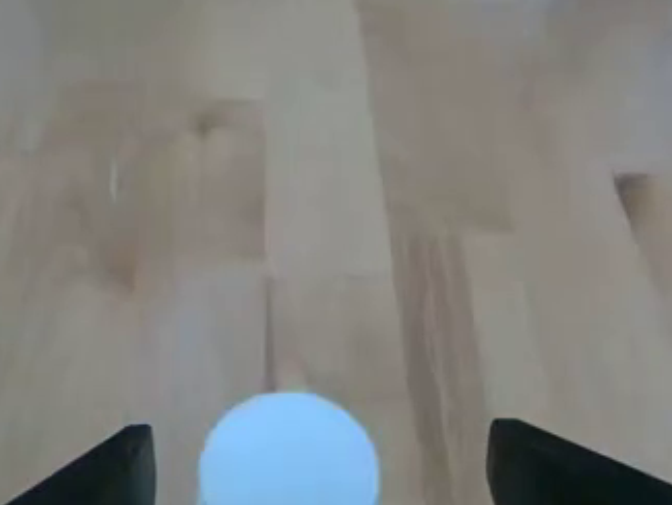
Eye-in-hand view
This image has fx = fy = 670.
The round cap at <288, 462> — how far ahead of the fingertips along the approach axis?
roughly 0.7 in
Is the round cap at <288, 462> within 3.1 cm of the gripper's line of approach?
yes
